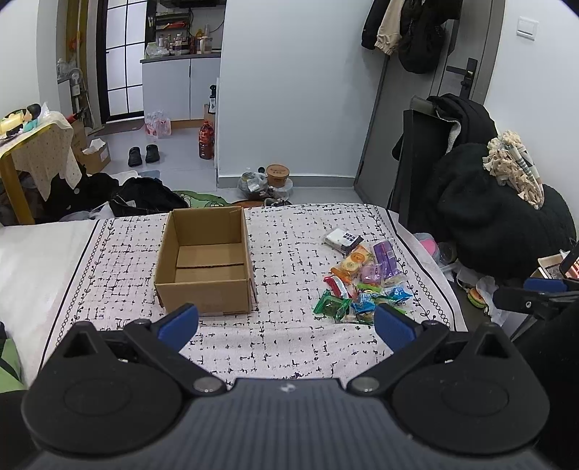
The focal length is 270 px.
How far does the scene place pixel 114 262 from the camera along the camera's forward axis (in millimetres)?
515

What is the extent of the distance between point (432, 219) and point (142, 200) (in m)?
1.157

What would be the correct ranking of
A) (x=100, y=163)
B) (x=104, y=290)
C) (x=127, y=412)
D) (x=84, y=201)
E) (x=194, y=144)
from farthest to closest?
1. (x=194, y=144)
2. (x=100, y=163)
3. (x=84, y=201)
4. (x=104, y=290)
5. (x=127, y=412)

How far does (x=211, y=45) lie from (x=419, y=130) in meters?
2.430

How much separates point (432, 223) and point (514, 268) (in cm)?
25.0

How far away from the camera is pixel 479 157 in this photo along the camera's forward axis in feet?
1.717

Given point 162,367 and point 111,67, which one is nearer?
point 162,367

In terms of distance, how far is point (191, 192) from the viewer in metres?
1.542

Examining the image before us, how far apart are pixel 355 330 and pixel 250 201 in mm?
1187

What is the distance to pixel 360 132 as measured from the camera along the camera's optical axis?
5.119 feet

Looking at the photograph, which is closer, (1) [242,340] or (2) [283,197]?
(1) [242,340]

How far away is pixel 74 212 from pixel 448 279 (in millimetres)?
1719

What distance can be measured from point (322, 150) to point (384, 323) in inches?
63.98

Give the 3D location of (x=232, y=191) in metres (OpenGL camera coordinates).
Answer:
(-0.328, 0.311, -1.597)

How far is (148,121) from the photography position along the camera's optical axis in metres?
2.128

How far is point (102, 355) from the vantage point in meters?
0.061

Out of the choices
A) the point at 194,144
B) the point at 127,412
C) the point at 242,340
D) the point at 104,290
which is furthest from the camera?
the point at 194,144

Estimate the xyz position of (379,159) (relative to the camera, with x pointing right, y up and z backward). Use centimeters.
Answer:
(54.9, 49.0, -149.2)

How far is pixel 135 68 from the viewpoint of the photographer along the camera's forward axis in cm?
215.5

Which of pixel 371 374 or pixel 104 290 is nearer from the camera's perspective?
pixel 371 374

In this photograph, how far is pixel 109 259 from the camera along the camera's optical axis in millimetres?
520

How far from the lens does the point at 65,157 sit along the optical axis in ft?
2.562

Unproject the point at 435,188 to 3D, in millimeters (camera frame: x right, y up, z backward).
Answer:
(363, 131, -580)
